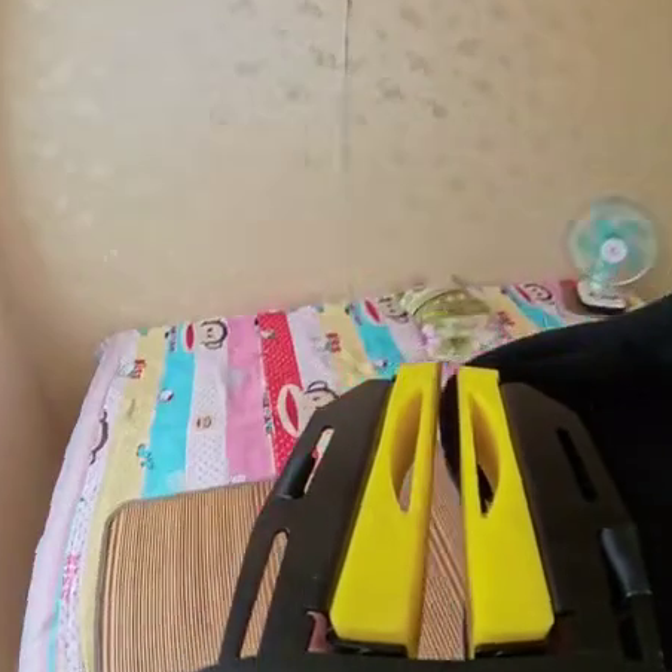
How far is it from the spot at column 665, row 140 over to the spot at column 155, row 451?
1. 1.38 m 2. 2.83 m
2
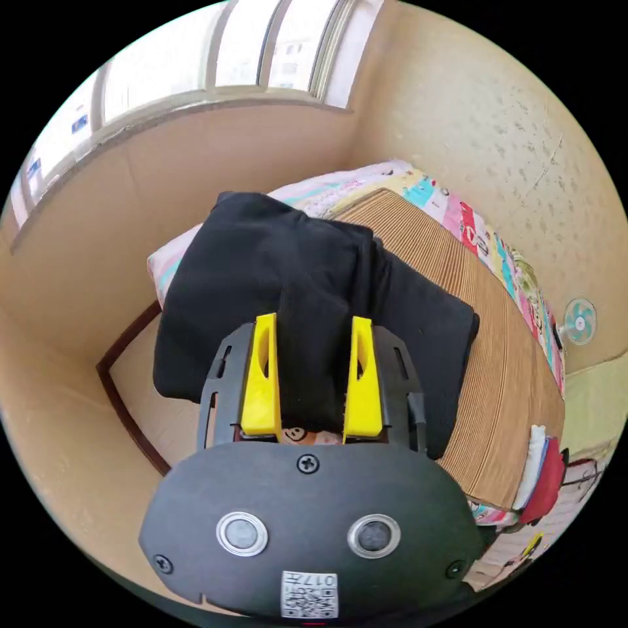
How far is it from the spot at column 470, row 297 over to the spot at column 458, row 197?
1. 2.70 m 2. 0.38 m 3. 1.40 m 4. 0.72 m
3
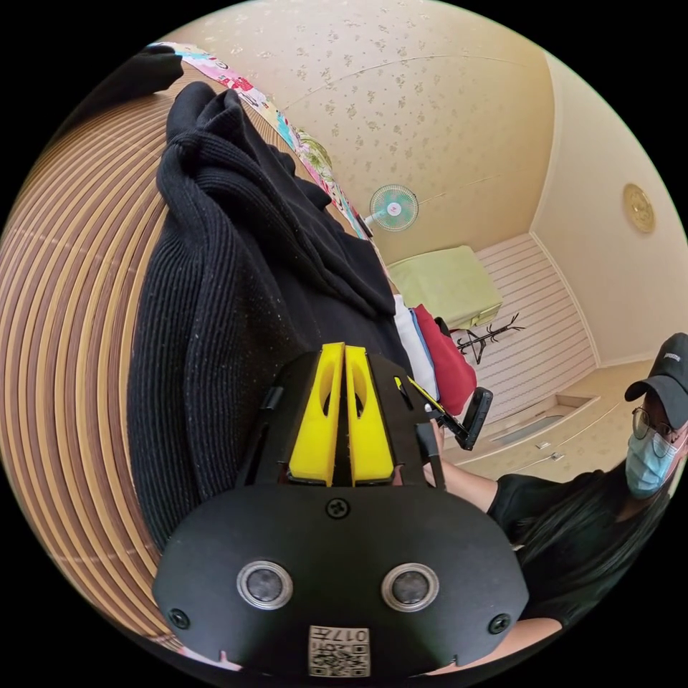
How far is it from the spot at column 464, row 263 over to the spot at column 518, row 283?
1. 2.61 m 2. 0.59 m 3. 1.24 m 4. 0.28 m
3
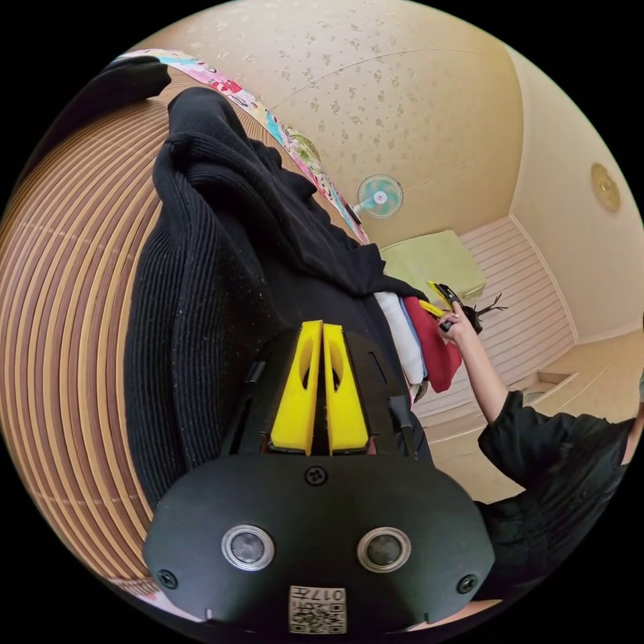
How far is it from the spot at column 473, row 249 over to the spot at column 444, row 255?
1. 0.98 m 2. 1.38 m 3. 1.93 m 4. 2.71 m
1
